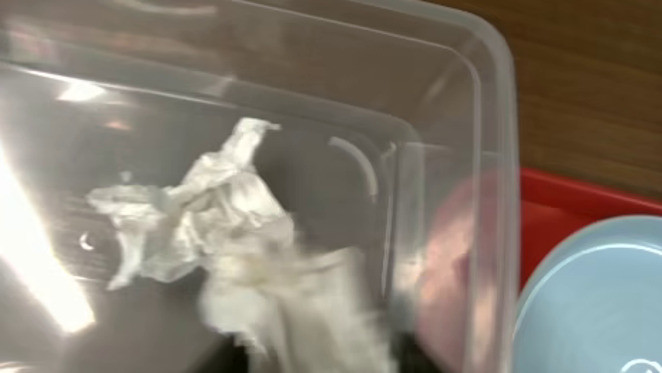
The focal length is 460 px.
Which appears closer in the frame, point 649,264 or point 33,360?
point 33,360

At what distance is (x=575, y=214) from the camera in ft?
0.884

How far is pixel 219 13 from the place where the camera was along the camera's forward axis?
18.3cm

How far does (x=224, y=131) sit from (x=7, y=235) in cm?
11.4

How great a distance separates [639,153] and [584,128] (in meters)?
0.040

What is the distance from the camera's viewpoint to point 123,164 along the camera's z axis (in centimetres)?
23.3

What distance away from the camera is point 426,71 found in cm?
19.9

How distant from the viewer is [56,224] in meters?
0.221

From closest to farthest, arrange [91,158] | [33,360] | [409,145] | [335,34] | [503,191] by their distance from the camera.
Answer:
[503,191] → [335,34] → [33,360] → [91,158] → [409,145]

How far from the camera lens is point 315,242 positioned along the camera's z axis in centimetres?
23.8

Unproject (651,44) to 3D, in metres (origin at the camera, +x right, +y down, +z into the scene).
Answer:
(0.220, -0.097, 0.319)

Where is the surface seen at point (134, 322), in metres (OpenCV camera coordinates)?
(-0.093, 0.064, 0.216)

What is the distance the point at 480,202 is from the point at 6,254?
0.213 metres

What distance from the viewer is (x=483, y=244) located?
15.2 centimetres

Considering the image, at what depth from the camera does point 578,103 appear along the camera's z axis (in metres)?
0.296

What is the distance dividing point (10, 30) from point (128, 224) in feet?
0.401

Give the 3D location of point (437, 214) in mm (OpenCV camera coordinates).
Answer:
(55, 14, 240)

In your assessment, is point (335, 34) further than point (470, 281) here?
Yes

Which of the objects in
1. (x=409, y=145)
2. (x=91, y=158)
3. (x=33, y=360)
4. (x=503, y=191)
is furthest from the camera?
(x=409, y=145)

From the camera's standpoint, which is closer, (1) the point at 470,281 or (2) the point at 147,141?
(1) the point at 470,281

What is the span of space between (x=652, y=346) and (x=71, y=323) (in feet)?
1.004

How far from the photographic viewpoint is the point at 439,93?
0.684 feet

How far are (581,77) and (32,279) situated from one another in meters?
0.337
